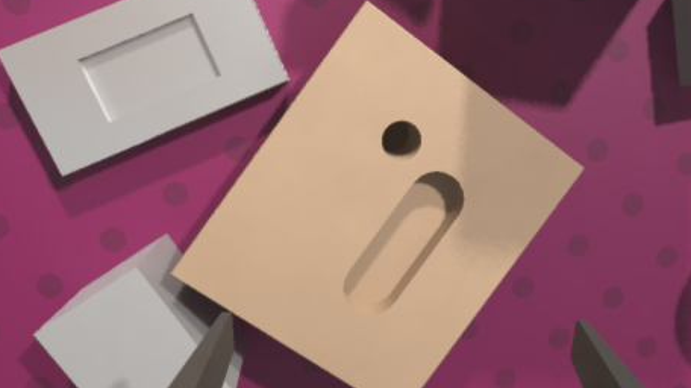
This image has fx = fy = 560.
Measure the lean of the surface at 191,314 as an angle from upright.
0 degrees

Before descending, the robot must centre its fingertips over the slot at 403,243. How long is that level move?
17 mm

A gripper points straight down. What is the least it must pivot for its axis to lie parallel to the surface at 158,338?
90 degrees

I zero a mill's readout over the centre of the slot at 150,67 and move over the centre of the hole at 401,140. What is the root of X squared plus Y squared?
115 mm

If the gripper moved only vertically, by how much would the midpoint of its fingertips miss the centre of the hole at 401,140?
43 mm

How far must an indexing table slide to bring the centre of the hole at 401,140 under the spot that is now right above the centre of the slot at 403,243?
45 mm

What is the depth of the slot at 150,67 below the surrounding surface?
4 mm

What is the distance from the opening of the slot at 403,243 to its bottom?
12 mm

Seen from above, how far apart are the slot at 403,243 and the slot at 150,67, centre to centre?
136 mm

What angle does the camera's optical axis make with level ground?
78 degrees

